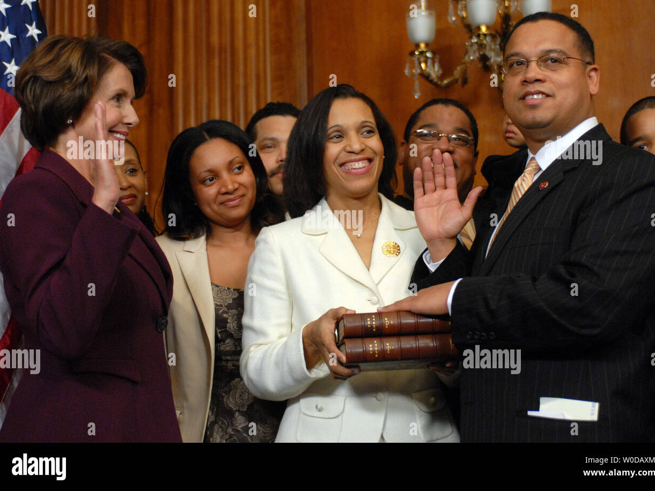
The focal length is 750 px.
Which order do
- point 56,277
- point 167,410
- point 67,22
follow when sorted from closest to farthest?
point 56,277 → point 167,410 → point 67,22

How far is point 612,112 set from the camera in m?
4.19

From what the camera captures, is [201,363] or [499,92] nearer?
[201,363]

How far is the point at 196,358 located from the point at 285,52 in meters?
2.84

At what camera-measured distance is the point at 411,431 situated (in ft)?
7.89

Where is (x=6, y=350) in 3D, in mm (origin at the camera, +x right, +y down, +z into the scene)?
(-1067, 348, 2515)

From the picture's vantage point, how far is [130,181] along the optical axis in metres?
3.49

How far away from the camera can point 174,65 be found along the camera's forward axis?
15.8 feet

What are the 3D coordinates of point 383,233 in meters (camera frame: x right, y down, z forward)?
(0.20, -0.04, 2.69)

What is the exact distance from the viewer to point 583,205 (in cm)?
201

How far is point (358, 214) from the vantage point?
278 cm

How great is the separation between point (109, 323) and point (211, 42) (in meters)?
3.21

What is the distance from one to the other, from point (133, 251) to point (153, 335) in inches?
10.0

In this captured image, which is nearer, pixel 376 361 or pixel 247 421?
pixel 376 361

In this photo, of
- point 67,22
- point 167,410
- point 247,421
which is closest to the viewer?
point 167,410

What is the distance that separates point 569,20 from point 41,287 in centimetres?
172

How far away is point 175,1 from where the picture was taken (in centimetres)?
489

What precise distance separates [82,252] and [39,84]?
59cm

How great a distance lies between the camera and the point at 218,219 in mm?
3227

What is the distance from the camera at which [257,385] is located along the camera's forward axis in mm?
2449

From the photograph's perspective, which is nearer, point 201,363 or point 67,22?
point 201,363

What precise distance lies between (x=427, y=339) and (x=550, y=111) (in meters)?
0.76

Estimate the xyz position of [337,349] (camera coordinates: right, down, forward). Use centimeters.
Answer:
(3, 30, 220)
